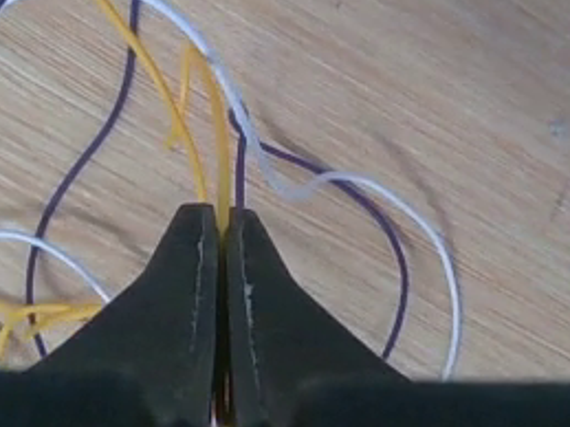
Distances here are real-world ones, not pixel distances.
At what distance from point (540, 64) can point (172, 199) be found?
0.353 feet

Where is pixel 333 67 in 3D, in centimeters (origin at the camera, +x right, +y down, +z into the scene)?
(1.3, -4.0, 23.4)

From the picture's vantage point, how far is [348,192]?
23.9 centimetres

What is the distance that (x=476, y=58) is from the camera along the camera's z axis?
9.33 inches

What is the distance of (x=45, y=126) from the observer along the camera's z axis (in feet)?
0.753

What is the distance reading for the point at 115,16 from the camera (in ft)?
0.746

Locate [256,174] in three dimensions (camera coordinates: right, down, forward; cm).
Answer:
(-0.8, -1.1, 23.6)

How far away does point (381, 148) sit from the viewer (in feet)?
0.781

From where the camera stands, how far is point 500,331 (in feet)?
0.811

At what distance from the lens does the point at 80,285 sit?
0.774ft

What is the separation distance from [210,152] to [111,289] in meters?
0.046

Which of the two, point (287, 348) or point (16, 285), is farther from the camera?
point (16, 285)

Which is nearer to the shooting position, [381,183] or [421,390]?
[421,390]

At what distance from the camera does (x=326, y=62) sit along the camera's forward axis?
0.234 metres

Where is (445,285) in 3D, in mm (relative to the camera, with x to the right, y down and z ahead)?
(44, 19, 244)

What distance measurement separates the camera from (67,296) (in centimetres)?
23.6

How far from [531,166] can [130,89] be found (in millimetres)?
112

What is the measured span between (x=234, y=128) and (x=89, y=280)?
5.7 cm

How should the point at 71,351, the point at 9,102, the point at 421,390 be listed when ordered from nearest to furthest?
the point at 421,390
the point at 71,351
the point at 9,102

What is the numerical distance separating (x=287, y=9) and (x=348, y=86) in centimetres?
2.7

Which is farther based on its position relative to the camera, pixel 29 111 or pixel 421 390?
pixel 29 111

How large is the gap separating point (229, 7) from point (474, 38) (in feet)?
0.222

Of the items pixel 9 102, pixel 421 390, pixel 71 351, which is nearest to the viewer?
pixel 421 390
